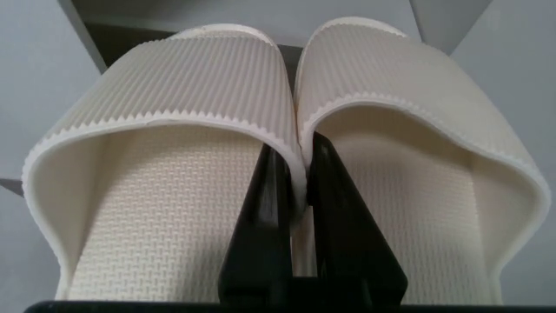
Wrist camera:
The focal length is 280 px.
Query: Find the real distance, not the image one, between the spot at pixel (41, 287) and the spot at pixel (40, 282). In millimetres, please. Roughly is fine. Don't use digits.
Result: seven millimetres
Query: Estimate how far from the lens the spot at pixel (41, 287) is. In millimetres, please. Roughly is fine. Don't use digits.
Result: three hundred eighty-four millimetres
Query: Please tell me the depth of the spot at pixel (40, 282) as seen from the camera. In millimetres, please. Roughly is fine. Don't use digits.
Result: three hundred eighty-four millimetres
